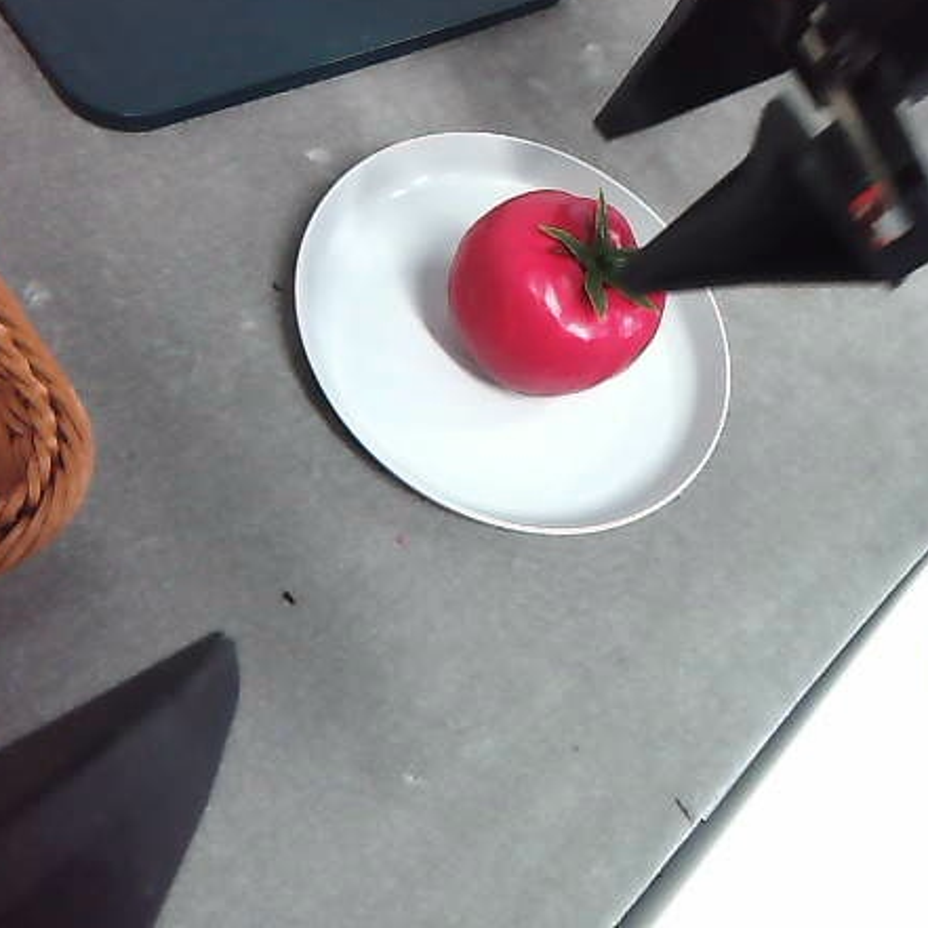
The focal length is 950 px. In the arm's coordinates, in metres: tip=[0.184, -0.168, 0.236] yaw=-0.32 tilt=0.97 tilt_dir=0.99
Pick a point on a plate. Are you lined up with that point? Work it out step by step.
Plate: pixel (413, 426)
Where the gripper would land, going straight down: (353, 873)
Offset right in the image ~ -0.001 m
Offset up in the image ~ 0.155 m
Image right, in the arm's axes = (cos(yaw), sin(yaw)) = (cos(-0.32), sin(-0.32)) = (0.949, -0.315)
Image up, in the arm's axes = (-sin(yaw), cos(yaw)) = (0.315, 0.949)
Move = offset right * image right + offset up * image up = -0.001 * (0.949, -0.315) + 0.155 * (0.315, 0.949) = (0.048, 0.147) m
Target = tip + move = (0.184, -0.168) + (0.048, 0.147) = (0.232, -0.021) m
Length of the move = sqrt(0.048**2 + 0.147**2) = 0.155 m
Lined up (within 0.02 m)? 0.155 >= 0.02, so no
